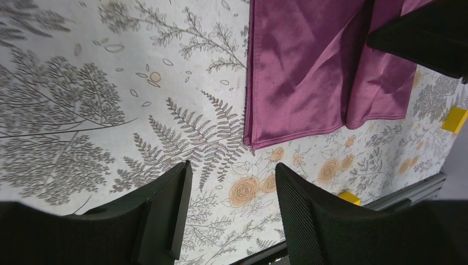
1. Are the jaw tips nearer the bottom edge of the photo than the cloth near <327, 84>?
yes
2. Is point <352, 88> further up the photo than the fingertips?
yes
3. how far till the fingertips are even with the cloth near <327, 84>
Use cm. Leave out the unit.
13.6
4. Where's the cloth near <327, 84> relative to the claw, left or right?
right
